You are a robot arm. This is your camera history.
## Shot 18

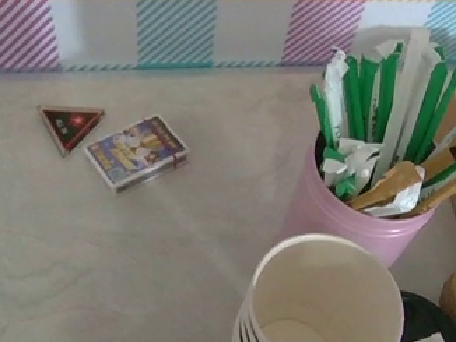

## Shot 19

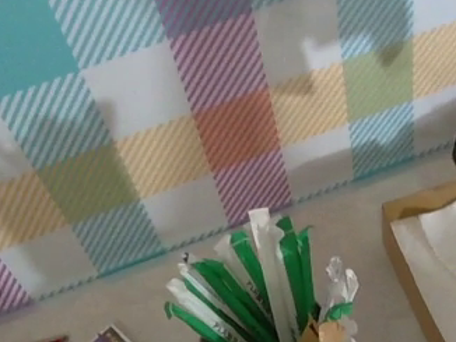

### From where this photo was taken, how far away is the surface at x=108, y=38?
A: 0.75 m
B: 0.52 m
B

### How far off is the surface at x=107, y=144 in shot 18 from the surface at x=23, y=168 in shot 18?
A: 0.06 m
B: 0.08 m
B

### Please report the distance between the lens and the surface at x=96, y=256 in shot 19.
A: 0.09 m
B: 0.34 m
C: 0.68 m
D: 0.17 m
C

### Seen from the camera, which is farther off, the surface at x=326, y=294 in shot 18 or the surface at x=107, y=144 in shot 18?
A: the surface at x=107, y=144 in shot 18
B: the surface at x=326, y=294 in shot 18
A

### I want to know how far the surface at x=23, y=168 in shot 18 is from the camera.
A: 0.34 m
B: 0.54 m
B

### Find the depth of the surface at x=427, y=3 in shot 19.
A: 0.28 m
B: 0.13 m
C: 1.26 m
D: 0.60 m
D

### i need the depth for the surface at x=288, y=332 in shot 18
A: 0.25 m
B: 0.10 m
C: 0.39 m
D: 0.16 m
C

